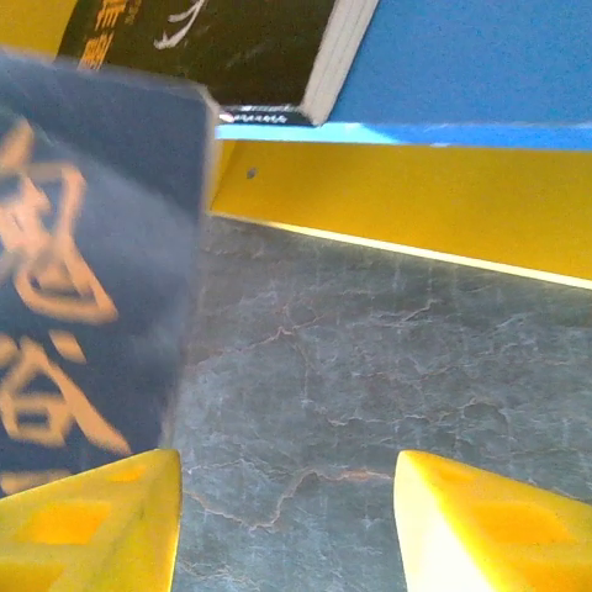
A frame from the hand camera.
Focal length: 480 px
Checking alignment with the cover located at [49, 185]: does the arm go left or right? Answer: left
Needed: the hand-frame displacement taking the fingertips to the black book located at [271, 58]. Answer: left: 0.6 cm, up: 7.2 cm and forward: 11.5 cm
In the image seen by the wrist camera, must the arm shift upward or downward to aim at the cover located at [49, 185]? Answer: up
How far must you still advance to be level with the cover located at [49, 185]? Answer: 4.0 cm
